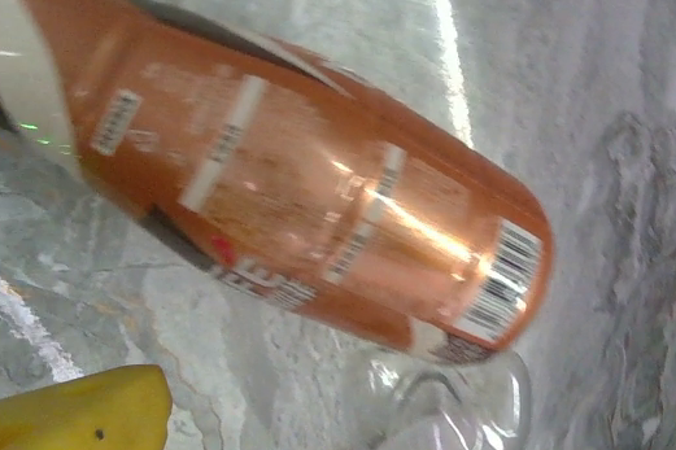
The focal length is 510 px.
Q1. gap between jaw tips and the copper-orange labelled bottle @ 315,184?
[A] 0.07 m [B] 0.04 m [C] 0.13 m
A1. B

